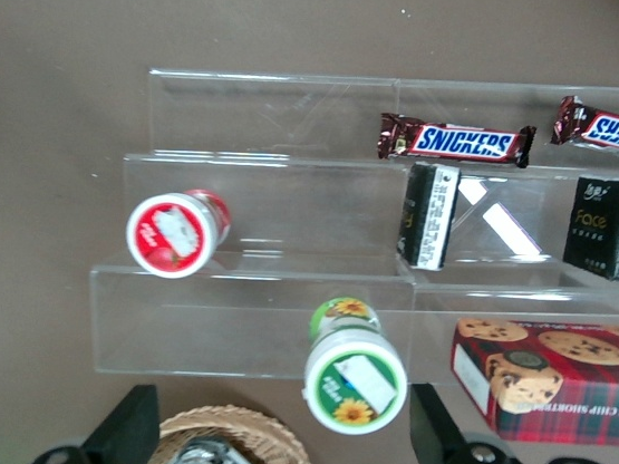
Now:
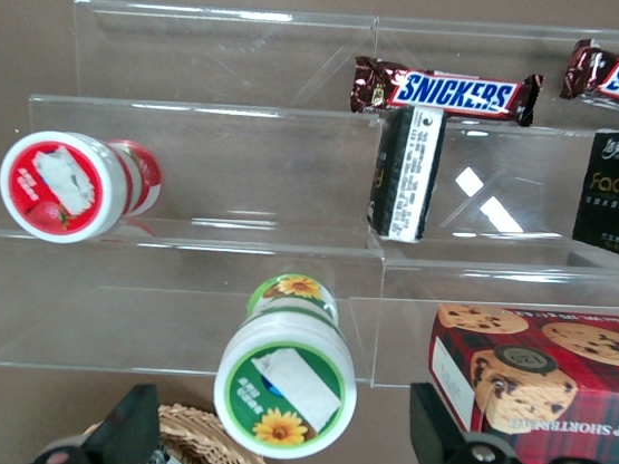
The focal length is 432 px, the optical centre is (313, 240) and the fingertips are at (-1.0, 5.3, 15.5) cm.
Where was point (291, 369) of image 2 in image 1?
[362, 370]
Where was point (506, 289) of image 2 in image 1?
[511, 305]
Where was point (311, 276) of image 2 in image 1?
[358, 298]
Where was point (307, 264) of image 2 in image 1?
[353, 289]
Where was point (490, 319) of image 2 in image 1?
[498, 330]
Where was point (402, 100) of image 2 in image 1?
[420, 149]
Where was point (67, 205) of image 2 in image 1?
[177, 250]
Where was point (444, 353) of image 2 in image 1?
[464, 356]
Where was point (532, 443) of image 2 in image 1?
[532, 420]
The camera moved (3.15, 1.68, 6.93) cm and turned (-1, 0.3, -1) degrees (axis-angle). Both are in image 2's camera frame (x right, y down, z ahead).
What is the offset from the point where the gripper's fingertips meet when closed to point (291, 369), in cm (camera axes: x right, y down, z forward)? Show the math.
In image 1: (362, 370)
Lens distortion: small
Without the rotation = (362, 370) rotated by (1, -0.3, 1) degrees = (357, 363)
Shift in x = 357 - 291 = 66 px
Pixels from centre = 357 - 313 = 44 px
Depth = (focal length * move right - pixels from centre * move ahead) / shift = (432 * 3.15 - 44 * 6.93) / 66 = (1360.8 - 304.92) / 66 = 1055.88 / 66 = 16.0 cm
Right of the camera = (x - centre x) * depth / focal length = (291 - 313) * 16.0 / 432 = -0.8 cm
Down from the camera = (y - centre y) * depth / focal length = (369 - 240) * 16.0 / 432 = 4.8 cm
From the fingertips = (right, down, depth) - fingertips = (-0.8, 4.8, 16.0) - (-1.0, 5.3, 15.5) = (0.2, -0.5, 0.5) cm
Between the fingers? maybe
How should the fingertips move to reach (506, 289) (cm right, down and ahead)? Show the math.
In image 1: (511, 305)
Lens distortion: small
Without the rotation = (511, 305) rotated by (1, -0.3, 1) degrees = (507, 301)
Shift in y = 301 - 289 = 12 px
Pixels from centre = 301 - 240 = 61 px
Depth = (focal length * move down - pixels from centre * move ahead) / shift = (432 * 1.68 - 61 * 6.93) / 12 = (725.76 - 422.73) / 12 = 303.03 / 12 = 25.3 cm
Right of the camera = (x - centre x) * depth / focal length = (506 - 313) * 25.3 / 432 = 11.3 cm
Down from the camera = (y - centre y) * depth / focal length = (289 - 240) * 25.3 / 432 = 2.9 cm
From the fingertips = (right, down, depth) - fingertips = (11.3, 2.9, 25.3) - (-1.0, 5.3, 15.5) = (12.3, -2.4, 9.8) cm
Between the fingers? no
